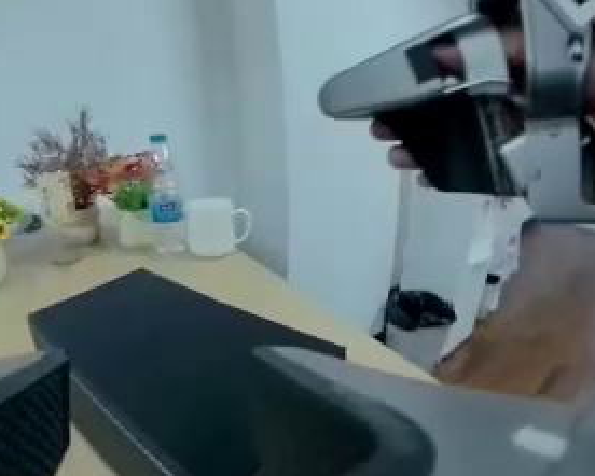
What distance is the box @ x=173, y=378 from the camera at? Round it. Roughly 19 cm.
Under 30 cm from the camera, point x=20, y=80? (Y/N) N.
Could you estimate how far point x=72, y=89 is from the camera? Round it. Around 71 cm.
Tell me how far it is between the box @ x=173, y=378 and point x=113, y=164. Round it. Estimated: 49 cm.
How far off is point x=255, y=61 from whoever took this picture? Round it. Depth: 95 cm.
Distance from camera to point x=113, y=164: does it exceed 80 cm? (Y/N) N.
